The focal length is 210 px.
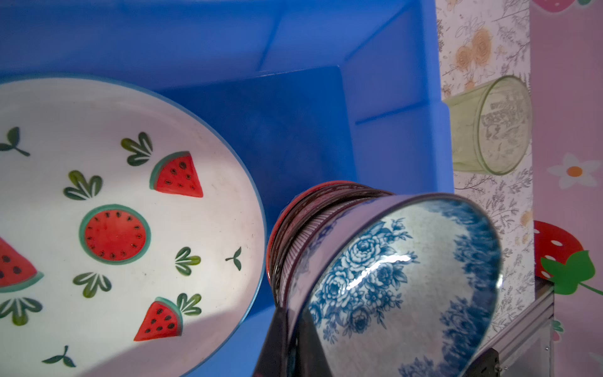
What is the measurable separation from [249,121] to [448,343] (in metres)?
0.209

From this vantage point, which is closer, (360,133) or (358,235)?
(358,235)

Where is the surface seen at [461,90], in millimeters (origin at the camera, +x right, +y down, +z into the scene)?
(237, -141, 296)

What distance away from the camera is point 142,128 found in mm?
140

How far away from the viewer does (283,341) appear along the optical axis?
72 mm

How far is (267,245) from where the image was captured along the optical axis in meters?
0.159

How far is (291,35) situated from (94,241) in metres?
0.187

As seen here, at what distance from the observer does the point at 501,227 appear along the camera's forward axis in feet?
1.219

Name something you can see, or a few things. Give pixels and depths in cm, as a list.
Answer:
- blue-white bowl (407,277): 14.0 cm

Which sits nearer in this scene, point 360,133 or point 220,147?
point 220,147

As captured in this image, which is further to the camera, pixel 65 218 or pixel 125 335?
pixel 125 335

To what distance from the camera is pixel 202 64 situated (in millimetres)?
150

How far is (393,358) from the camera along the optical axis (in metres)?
0.130

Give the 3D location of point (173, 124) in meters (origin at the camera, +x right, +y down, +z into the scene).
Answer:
(-0.081, -0.046, 0.142)

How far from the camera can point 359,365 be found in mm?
132

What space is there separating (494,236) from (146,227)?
210 mm

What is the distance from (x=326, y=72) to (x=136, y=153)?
0.601ft

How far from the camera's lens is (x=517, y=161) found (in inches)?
8.16
